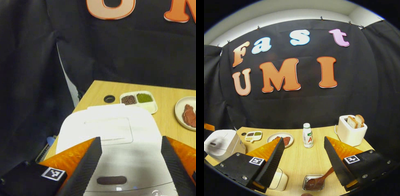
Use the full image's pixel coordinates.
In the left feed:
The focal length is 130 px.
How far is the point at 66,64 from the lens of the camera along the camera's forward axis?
3.346 feet

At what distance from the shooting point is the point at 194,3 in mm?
299

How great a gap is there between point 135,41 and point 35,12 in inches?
27.58

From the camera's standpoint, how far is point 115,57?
75.8 centimetres

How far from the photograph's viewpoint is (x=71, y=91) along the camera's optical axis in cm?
129.9

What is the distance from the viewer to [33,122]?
0.853 m

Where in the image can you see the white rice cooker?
(114,136)

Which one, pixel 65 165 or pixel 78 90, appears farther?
pixel 78 90

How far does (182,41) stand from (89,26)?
0.557 meters

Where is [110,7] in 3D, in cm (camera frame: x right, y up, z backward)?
(3.4, 53.6, -53.5)

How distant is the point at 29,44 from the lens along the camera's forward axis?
0.683m

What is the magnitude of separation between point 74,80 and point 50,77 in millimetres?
247

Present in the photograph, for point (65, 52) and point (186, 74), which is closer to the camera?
point (186, 74)

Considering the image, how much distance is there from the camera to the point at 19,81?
685mm

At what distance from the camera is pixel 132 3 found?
1.511 ft

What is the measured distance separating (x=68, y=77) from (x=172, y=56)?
0.856 m

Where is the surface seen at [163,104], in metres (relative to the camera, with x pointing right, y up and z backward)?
(0.305, -0.037, -0.559)

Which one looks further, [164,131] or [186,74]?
[186,74]
